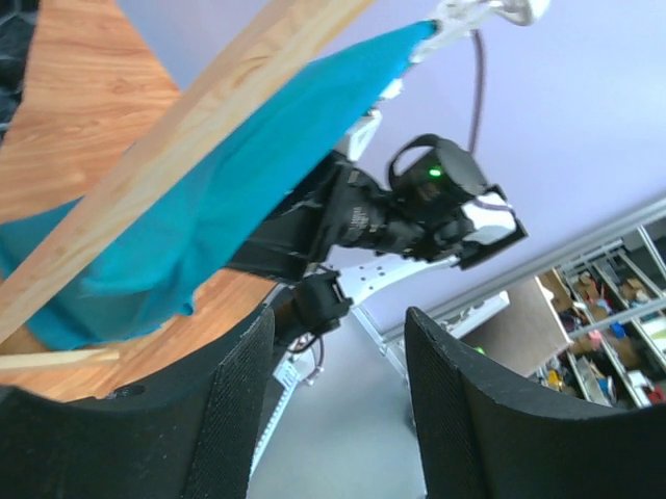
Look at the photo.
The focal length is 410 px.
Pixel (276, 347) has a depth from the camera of 25.5 inches.
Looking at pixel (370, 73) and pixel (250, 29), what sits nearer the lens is pixel (250, 29).
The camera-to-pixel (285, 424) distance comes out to 23.3 inches.
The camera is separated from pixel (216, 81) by 6.4 inches.
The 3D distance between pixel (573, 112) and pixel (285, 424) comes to 27.7 inches.
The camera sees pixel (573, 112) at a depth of 27.6 inches.
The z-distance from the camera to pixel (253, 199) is 9.9 inches.
